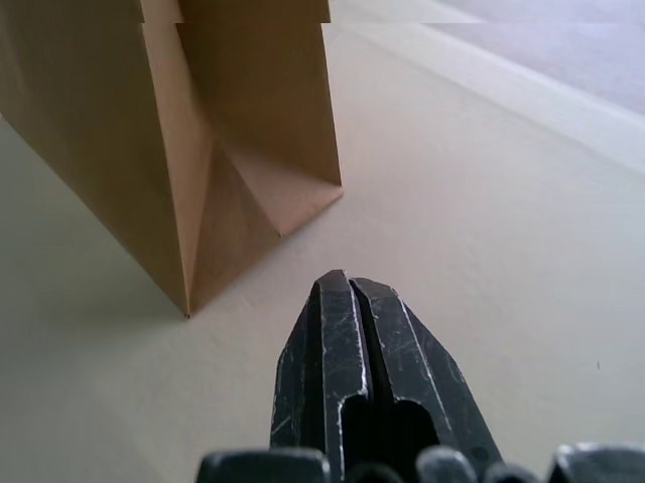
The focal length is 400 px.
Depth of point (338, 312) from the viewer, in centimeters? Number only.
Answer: 7.3
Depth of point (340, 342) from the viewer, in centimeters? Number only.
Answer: 6.6
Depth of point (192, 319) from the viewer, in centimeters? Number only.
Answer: 14.2
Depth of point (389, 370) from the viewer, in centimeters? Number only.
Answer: 6.1
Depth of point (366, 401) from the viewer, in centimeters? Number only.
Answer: 5.9
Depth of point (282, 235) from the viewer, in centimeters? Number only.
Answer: 16.5
